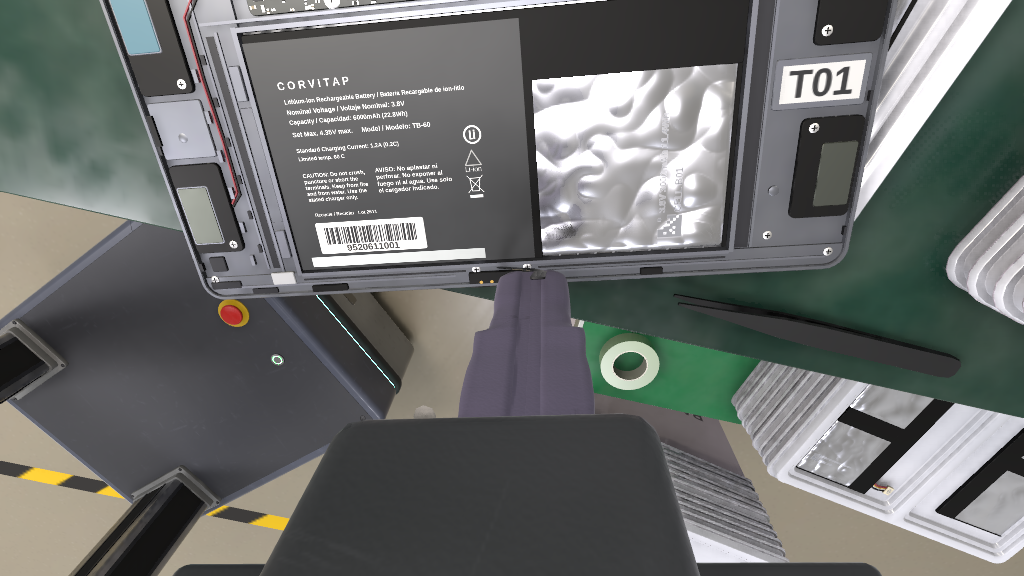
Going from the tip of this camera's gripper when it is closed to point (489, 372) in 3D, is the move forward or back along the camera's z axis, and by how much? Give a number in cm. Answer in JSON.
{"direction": "back", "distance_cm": 5.5}

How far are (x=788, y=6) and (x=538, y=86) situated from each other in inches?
3.02

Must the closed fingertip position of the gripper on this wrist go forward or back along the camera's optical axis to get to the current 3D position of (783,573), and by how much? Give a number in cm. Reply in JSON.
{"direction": "back", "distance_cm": 11.2}

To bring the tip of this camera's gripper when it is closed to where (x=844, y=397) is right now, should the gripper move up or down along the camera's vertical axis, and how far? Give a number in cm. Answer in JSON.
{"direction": "down", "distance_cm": 9.8}

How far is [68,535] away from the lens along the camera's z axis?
56.70 inches

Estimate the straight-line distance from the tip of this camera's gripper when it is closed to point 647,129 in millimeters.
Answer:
65

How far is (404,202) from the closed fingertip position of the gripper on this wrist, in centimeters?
5.8

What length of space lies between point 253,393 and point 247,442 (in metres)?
0.111

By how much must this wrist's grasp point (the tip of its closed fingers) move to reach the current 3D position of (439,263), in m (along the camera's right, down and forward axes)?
(-0.034, -0.011, 0.028)

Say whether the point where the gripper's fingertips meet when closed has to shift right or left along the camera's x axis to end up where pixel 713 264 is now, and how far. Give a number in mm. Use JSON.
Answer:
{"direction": "right", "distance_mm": 66}

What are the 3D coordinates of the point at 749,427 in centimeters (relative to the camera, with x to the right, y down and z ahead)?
(26.5, 15.5, 58.3)

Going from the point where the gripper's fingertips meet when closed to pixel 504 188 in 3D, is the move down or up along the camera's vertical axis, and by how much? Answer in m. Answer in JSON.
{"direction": "up", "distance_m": 0.037}

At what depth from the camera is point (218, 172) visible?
184 millimetres

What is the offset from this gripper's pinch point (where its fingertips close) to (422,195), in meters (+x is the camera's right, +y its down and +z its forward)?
(-0.038, -0.035, 0.015)

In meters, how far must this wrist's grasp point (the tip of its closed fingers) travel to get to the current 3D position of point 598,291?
0.056

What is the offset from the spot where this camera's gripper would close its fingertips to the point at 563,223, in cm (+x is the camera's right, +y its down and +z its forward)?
(1.1, -2.5, 1.7)

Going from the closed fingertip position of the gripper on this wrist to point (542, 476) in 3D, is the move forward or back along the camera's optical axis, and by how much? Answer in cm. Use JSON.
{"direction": "back", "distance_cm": 12.6}

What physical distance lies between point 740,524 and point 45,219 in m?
1.335

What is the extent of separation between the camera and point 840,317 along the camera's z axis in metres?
0.215

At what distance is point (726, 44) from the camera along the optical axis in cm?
15.9
